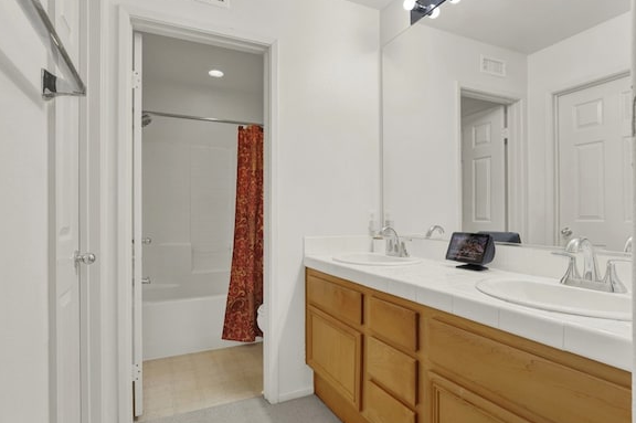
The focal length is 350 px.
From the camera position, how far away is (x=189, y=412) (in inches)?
73.3

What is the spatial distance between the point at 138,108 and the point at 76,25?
0.46 metres

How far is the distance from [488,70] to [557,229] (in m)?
0.80

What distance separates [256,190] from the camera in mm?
2808

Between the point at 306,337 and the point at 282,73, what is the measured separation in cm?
154

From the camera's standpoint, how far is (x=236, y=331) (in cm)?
268

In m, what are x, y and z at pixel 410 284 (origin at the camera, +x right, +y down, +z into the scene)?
(0.33, 0.26, 1.27)

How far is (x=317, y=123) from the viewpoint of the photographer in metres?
2.14

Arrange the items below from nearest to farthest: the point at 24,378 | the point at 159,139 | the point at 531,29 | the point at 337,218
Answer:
the point at 24,378 < the point at 531,29 < the point at 337,218 < the point at 159,139

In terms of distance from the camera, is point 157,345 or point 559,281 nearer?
point 559,281

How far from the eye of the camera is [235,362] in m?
2.49

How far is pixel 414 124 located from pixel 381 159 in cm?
30

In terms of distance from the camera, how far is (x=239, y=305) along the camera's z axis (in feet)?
8.87

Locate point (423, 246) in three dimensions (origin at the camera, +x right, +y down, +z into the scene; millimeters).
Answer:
(608, 204, 2065)

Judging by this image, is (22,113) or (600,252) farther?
(600,252)

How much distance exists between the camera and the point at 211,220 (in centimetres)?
357

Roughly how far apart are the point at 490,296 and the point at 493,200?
795 millimetres

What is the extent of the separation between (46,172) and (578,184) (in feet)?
5.61

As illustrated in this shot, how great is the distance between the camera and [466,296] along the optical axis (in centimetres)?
106

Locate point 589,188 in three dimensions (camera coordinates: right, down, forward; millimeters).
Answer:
(971, -84, 1300)

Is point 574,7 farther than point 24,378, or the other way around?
point 574,7

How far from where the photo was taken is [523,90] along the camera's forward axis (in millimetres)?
1521

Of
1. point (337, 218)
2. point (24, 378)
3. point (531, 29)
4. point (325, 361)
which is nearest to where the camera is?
point (24, 378)
